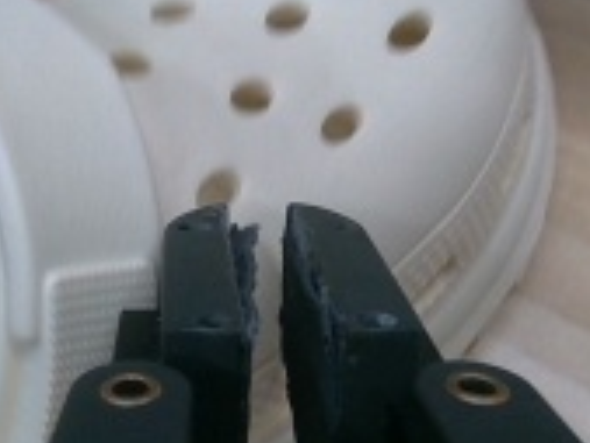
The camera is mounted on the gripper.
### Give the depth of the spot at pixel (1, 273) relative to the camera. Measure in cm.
It's about 8.8 cm away.

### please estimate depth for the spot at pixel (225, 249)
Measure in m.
Estimated at 0.089 m.

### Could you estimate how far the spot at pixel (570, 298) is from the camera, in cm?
I'd estimate 17.5 cm.

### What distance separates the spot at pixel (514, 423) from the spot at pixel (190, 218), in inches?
1.8 in

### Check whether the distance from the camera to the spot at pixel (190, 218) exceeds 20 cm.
nope

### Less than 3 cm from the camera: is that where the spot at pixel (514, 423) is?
nope

